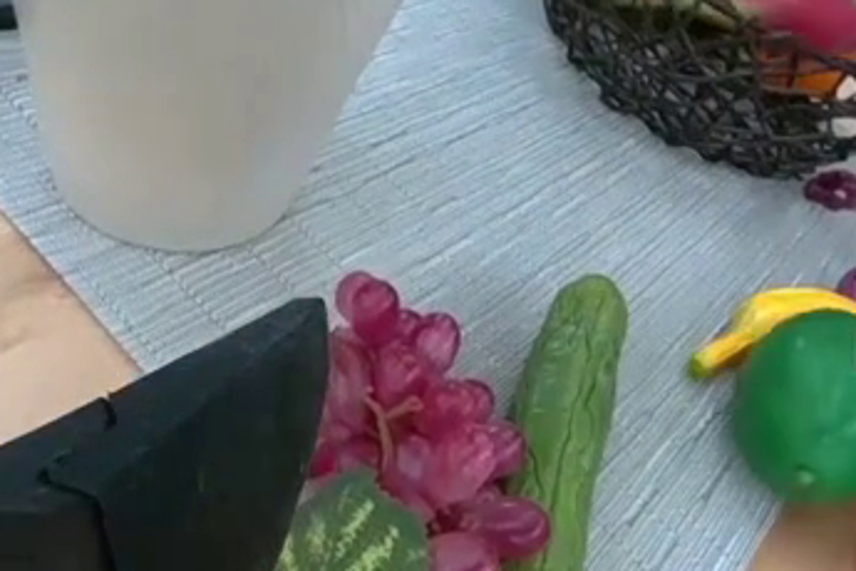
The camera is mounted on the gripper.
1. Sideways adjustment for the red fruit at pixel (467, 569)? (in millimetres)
Should be 24 mm left.
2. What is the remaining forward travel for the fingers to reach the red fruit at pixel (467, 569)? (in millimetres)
The red fruit at pixel (467, 569): 63 mm.
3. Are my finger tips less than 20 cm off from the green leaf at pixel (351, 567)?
yes
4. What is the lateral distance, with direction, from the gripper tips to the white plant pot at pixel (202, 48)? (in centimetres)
Close to 10.0 cm left.
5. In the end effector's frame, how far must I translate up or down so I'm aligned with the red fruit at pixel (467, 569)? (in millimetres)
Move 105 mm down.
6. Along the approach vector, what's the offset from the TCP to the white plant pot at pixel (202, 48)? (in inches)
About 5.0 in.
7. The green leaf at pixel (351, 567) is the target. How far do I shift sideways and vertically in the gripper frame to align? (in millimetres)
Shift 52 mm left and 97 mm down.
